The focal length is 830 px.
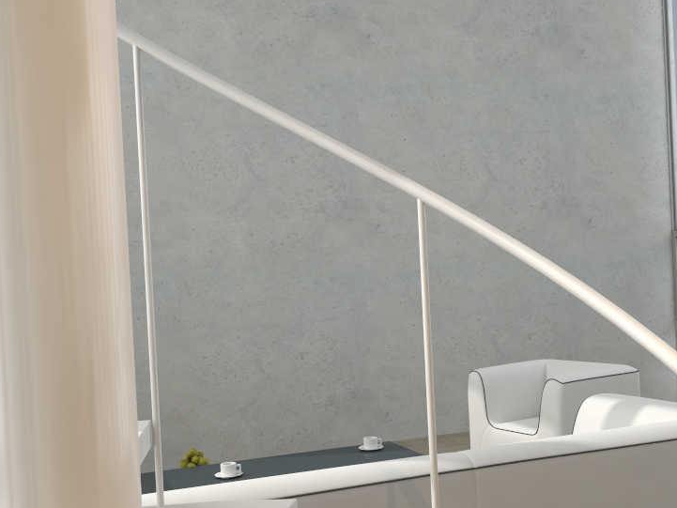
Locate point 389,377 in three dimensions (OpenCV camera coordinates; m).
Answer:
(0.40, 0.98, 6.60)

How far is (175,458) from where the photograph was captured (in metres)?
5.99

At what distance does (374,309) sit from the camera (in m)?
6.58

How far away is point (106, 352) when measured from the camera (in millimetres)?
907

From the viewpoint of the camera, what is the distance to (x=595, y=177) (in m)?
7.38

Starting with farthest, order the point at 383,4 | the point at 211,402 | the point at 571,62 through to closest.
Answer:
the point at 571,62 → the point at 383,4 → the point at 211,402

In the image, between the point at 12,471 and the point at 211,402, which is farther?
the point at 211,402

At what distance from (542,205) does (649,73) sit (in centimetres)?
171

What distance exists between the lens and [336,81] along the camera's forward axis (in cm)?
656

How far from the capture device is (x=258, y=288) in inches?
247

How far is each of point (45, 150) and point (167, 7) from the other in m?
5.59

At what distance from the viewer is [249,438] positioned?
618 centimetres

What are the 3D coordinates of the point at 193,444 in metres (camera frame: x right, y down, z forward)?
(-1.05, 1.39, 6.04)

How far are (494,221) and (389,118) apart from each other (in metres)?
1.25

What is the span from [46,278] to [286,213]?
5.51m

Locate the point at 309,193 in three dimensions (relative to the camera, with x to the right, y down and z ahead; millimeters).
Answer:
(-222, -459, 6437)

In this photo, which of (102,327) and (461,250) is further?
(461,250)

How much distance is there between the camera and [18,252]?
862mm

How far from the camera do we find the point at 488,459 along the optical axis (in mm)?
2684

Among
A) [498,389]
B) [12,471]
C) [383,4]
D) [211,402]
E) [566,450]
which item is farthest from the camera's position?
[383,4]

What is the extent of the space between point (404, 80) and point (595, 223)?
2173 mm

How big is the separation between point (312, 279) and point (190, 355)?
109cm

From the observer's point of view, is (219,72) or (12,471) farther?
(219,72)
